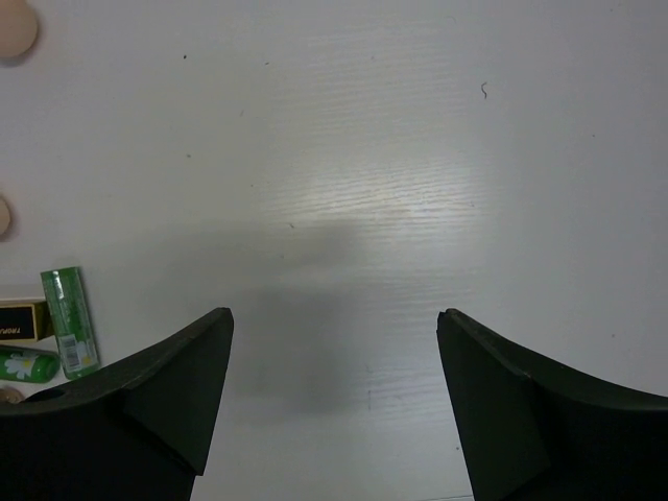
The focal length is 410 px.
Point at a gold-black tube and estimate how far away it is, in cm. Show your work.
Location: (21, 319)
Opposite edges: (24, 300), (27, 344)
Apparent size = √((27 - 24)² + (344 - 300)²) = 44 px
Physical size ≈ 2.6 cm
Depth = focal length × physical size / apparent size = 410 × 2.6 / 44 = 24.2 cm
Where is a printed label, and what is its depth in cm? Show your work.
Location: (70, 348)
Opposite edges: (66, 336), (73, 370)
Apparent size = √((73 - 66)² + (370 - 336)²) = 35 px
Physical size ≈ 2.1 cm
Depth = focal length × physical size / apparent size = 410 × 2.1 / 35 = 24.6 cm
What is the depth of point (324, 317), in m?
0.26
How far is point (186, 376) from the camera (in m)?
0.10
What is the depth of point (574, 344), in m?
0.26
